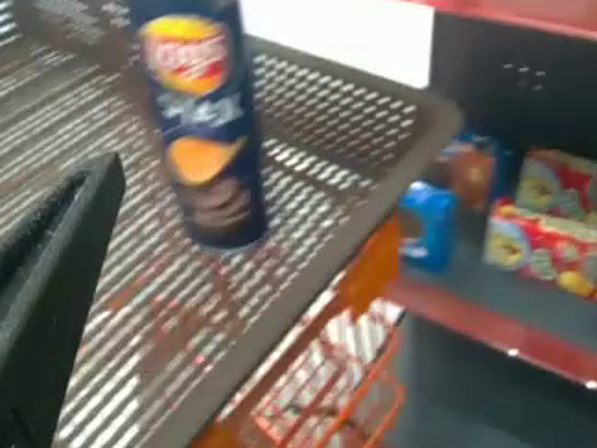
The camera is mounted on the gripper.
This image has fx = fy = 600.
### How far does the point at [559, 305] lie from the point of view of this shot?
734 mm

### Quick sanity check: the point at [273, 179] more than 200 mm out from the camera? (Y/N)
Y

### Is the point at [540, 152] in front of the point at [216, 163], as seen from the camera? (Y/N)
N

